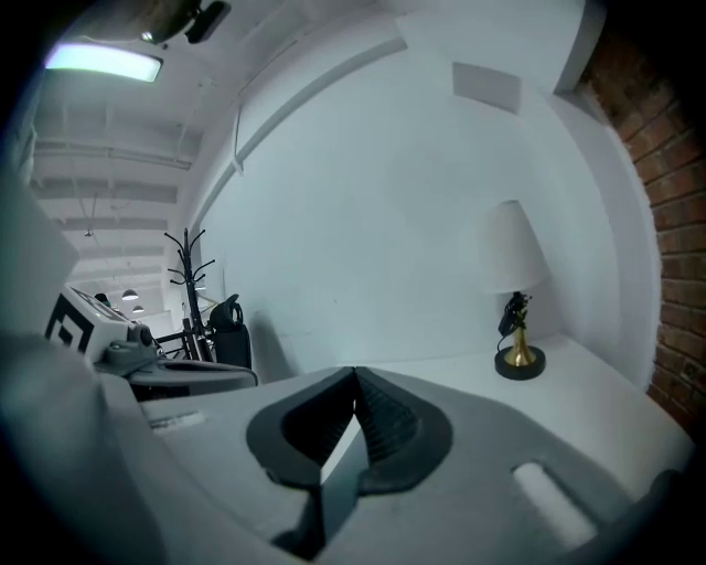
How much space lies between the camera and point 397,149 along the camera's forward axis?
1.613 feet

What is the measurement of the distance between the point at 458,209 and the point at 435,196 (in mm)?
81

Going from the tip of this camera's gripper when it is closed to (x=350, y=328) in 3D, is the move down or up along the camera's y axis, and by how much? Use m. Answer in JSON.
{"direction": "down", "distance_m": 0.126}

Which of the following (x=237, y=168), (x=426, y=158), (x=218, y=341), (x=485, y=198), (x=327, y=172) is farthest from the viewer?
(x=237, y=168)

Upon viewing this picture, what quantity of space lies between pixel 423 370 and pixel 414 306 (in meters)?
0.20

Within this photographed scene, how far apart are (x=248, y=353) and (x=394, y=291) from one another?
65.9cm

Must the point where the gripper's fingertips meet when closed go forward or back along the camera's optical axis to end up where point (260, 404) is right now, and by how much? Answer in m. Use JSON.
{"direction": "back", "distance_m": 0.054}

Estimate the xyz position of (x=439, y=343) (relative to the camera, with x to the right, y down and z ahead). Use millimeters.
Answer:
(273, 197, 481)

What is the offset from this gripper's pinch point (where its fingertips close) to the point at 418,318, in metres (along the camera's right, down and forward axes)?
(0.214, 0.064, 0.403)

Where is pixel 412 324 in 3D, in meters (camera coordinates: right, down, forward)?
(0.190, 0.141, 0.521)

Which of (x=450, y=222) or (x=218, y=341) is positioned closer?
(x=450, y=222)

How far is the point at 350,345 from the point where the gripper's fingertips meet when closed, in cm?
56.7

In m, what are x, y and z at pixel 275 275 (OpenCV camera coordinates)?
(-0.410, -0.035, 0.819)

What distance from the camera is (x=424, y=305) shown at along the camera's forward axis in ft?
1.64

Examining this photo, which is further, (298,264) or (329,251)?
(298,264)

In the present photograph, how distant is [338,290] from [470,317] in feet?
1.53

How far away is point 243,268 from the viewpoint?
983 mm

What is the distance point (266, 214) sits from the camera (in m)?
0.83

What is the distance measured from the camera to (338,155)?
0.60m

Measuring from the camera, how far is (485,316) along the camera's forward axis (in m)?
0.41

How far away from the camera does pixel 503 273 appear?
0.27 meters

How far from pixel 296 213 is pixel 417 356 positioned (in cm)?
77.8

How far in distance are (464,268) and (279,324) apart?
0.87m

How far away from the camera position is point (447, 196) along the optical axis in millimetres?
439

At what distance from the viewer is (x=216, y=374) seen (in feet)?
0.33

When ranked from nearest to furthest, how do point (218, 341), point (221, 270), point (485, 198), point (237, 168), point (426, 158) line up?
point (485, 198) → point (426, 158) → point (218, 341) → point (237, 168) → point (221, 270)

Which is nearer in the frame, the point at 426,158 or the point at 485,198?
the point at 485,198
